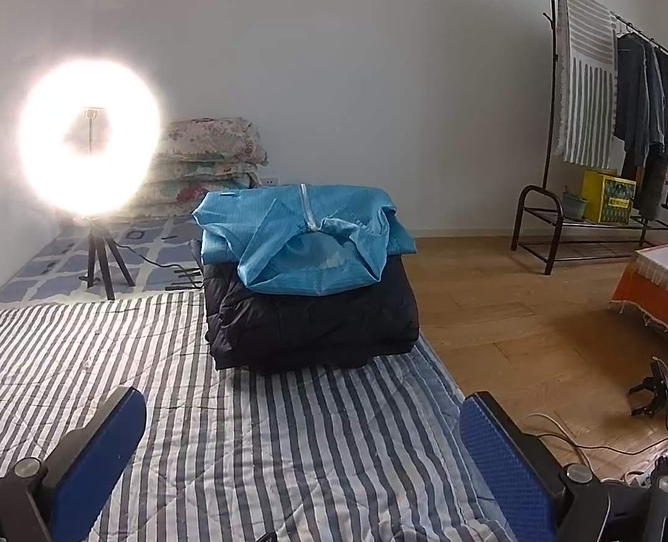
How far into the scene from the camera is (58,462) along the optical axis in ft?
0.187

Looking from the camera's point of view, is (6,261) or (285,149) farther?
(285,149)

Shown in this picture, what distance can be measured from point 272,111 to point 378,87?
0.525m

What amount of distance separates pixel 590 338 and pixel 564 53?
146.3cm

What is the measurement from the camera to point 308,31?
1.478 metres

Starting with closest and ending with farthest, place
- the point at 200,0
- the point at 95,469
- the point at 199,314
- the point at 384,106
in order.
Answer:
the point at 95,469, the point at 199,314, the point at 200,0, the point at 384,106

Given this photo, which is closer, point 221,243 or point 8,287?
point 221,243

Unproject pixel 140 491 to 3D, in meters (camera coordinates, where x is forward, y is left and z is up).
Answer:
(0.336, 0.211, -0.249)

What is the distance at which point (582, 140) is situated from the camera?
1.719 m

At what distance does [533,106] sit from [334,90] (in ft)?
3.944

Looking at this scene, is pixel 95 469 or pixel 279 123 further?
pixel 279 123

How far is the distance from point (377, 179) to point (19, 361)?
5.614ft

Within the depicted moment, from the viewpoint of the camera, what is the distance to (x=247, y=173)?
1.234 meters

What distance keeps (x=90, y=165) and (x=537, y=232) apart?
7.737 feet

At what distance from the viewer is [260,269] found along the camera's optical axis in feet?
1.626

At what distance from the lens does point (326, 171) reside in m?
1.796

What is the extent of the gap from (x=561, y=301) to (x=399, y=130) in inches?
43.58

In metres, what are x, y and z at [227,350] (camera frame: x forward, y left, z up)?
(0.480, 0.139, -0.106)

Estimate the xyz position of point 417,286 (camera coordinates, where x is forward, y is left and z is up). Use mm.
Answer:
(1510, -335, -63)

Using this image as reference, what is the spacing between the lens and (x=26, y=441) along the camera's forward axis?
1.149 ft

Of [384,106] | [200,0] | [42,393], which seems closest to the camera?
[42,393]

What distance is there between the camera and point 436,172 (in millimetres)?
1941

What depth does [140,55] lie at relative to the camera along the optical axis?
131.2 centimetres
